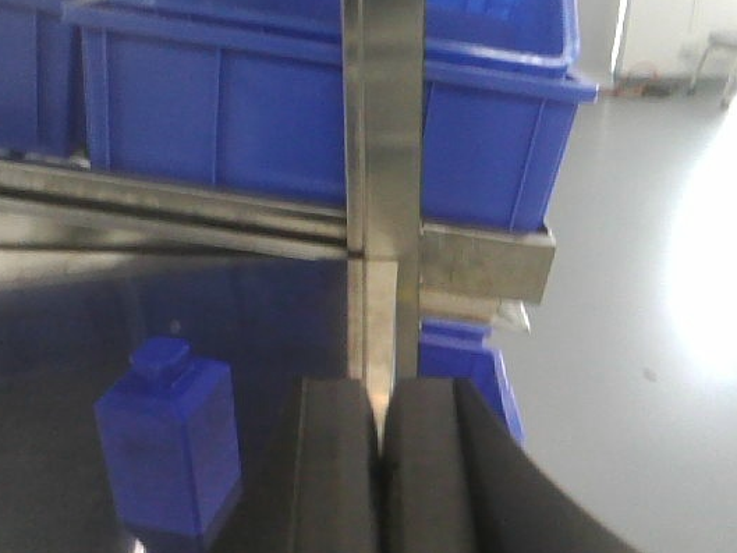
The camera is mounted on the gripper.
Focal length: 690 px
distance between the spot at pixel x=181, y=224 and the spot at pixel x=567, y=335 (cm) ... 145
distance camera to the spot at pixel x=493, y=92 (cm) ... 59
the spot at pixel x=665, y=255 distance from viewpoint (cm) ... 230
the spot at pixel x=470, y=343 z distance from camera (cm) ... 120
